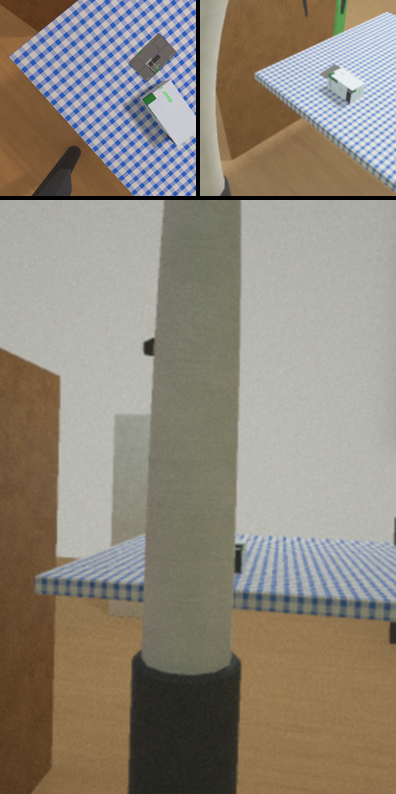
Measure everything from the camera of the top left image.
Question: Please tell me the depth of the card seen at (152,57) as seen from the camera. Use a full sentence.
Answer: Looking through the camera, the card seen at (152,57) is about 367 mm away.

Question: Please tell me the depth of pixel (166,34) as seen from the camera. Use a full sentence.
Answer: Looking through the camera, pixel (166,34) is about 363 mm away.

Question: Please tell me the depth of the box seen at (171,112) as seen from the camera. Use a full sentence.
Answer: Looking through the camera, the box seen at (171,112) is about 318 mm away.

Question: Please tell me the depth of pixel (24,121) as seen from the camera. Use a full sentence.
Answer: Looking through the camera, pixel (24,121) is about 1256 mm away.

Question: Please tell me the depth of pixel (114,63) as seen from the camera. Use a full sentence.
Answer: Looking through the camera, pixel (114,63) is about 376 mm away.

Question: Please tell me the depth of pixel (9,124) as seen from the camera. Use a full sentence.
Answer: Looking through the camera, pixel (9,124) is about 1265 mm away.

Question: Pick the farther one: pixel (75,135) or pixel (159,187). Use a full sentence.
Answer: Depth comparison of pixel (75,135) and pixel (159,187): the farther is pixel (75,135).

